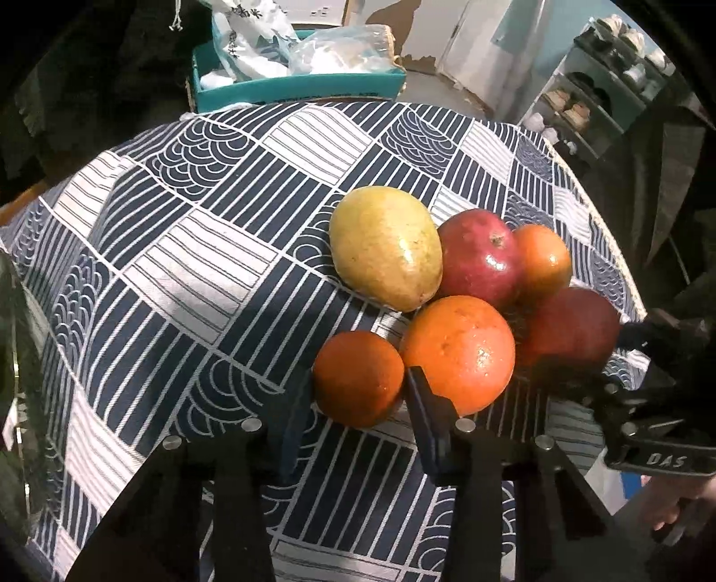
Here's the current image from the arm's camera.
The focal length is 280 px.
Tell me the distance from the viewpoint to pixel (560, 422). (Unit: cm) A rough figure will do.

Approx. 15 centimetres

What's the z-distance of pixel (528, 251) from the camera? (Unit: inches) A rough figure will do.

Approx. 6 inches

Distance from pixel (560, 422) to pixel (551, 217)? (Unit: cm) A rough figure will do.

Approx. 24 centimetres

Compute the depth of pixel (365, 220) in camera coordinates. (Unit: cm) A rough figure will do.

Approx. 13 centimetres

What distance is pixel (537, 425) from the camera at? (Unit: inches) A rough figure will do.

Approx. 6 inches

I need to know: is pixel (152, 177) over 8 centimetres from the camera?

Yes

